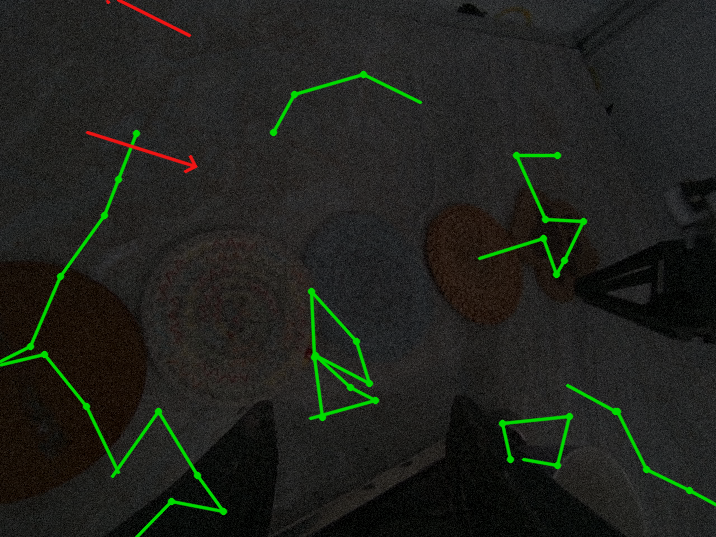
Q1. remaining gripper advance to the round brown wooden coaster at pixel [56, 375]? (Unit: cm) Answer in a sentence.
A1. The fingertips would draw even with the round brown wooden coaster at pixel [56, 375] after a forward move of 9.0 cm.

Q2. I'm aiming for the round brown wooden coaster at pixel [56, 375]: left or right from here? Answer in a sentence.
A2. The round brown wooden coaster at pixel [56, 375] lies to the gripper's left.

